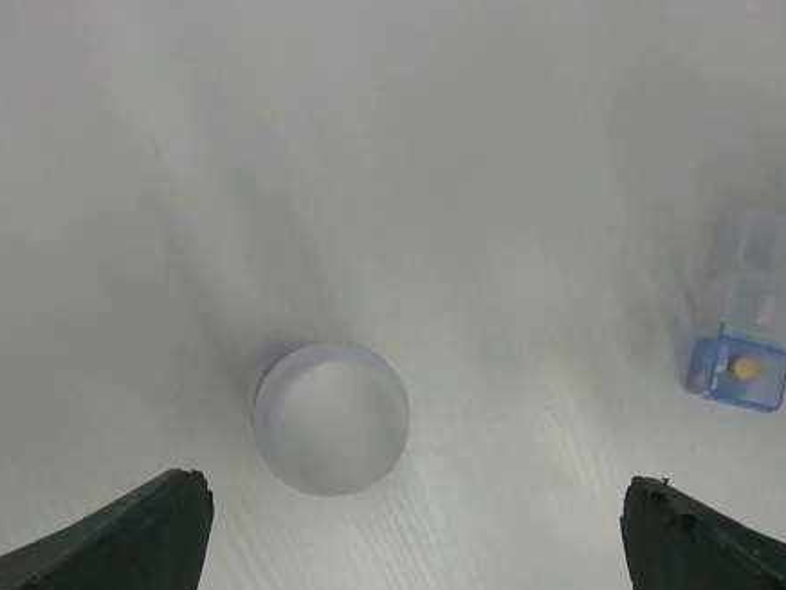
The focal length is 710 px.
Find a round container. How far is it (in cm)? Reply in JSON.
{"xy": [330, 408], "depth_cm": 20.1}
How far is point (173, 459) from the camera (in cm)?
27.7
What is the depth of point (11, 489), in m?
0.263
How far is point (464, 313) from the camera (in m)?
0.300
